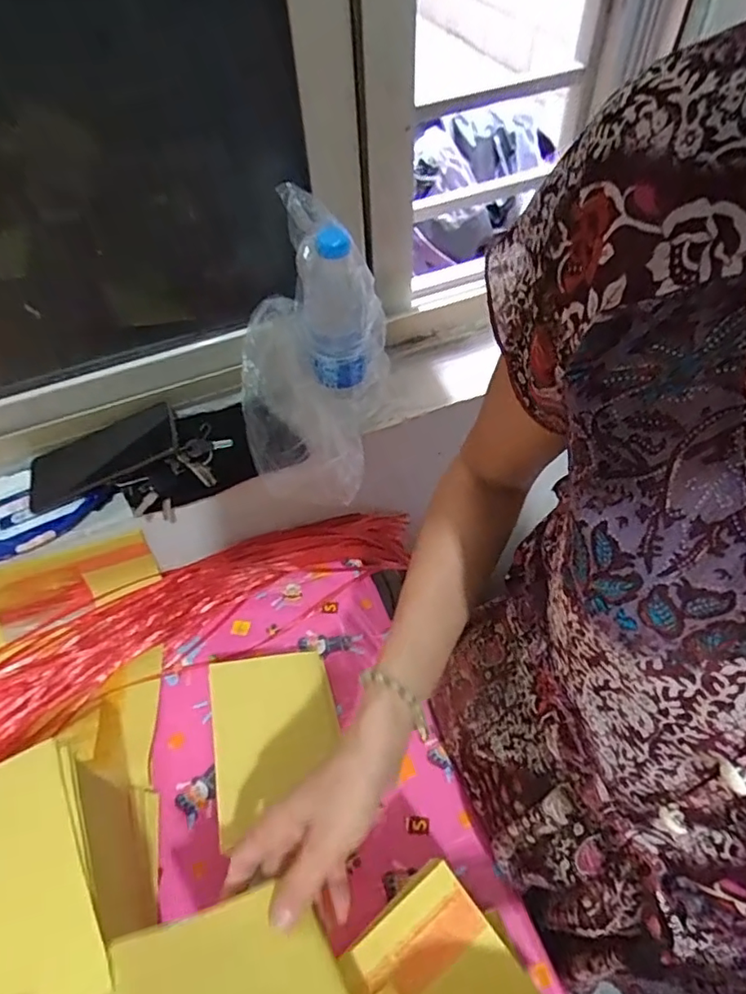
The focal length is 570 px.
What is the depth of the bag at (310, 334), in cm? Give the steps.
Endpoints: (337, 218), (276, 495)
Physical span ≈ 30.2 cm
Span in the image = √((337 - 276)² + (495 - 218)²) = 284 px
Distance from the camera = focal length · physical span / span in the image = 570 · 30.2 / 284 = 60.6 cm
